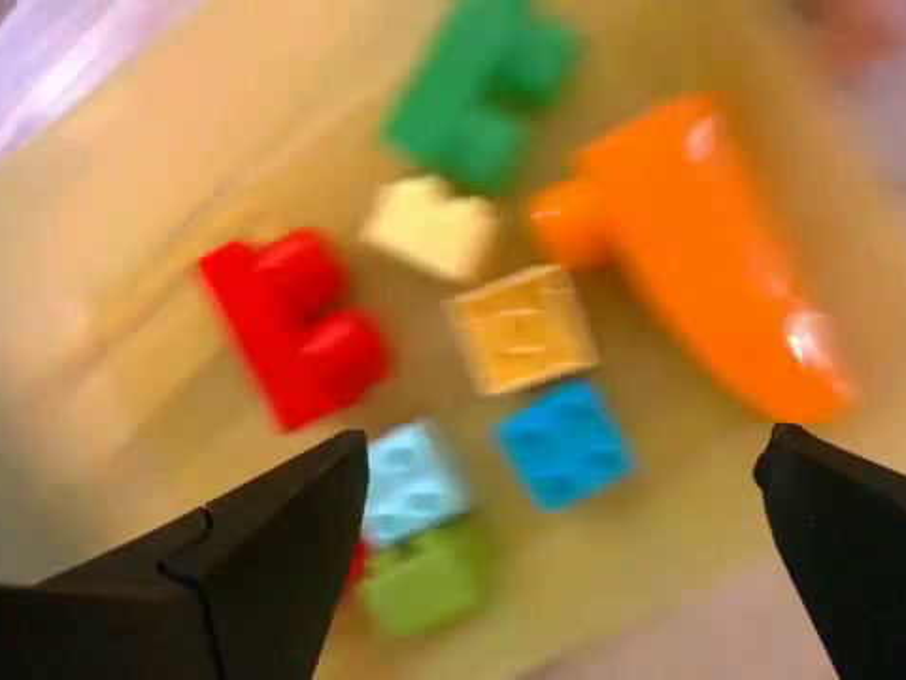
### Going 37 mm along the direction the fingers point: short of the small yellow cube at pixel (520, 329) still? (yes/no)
Yes

